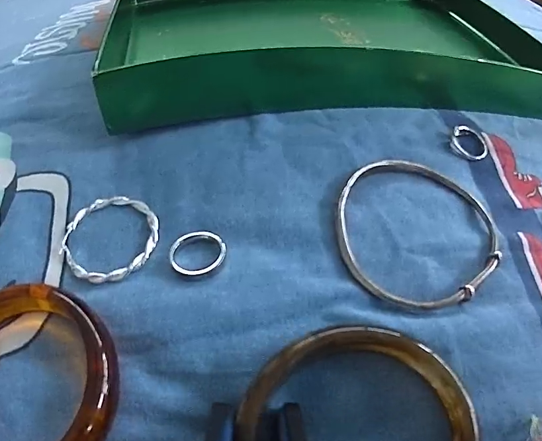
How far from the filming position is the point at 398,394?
0.113 m

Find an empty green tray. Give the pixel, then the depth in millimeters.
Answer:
(329, 80), 188 millimeters

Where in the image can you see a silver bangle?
(421, 232)

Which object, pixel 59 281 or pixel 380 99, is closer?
pixel 59 281

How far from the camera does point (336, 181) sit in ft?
0.554

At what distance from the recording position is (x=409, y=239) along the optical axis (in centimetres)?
15.2

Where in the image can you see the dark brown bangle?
(448, 392)

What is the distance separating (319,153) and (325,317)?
7.9 centimetres

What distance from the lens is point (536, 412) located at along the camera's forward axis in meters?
0.106

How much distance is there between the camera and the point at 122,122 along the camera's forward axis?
181mm

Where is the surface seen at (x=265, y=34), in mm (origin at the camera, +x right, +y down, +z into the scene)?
(-3, -131, 263)

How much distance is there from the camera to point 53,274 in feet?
0.464

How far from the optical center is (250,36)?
261 mm

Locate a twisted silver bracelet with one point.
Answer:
(110, 245)

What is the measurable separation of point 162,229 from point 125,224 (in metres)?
0.016

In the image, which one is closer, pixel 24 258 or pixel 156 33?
pixel 24 258

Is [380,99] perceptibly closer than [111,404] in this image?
No

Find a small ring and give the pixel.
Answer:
(198, 255)

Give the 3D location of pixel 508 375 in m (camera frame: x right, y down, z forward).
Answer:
(0.083, 0.049, 0.115)

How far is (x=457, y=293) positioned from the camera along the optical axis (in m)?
0.134

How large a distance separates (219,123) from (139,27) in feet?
0.522

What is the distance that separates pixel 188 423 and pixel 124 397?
23 millimetres

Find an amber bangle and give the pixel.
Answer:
(23, 385)
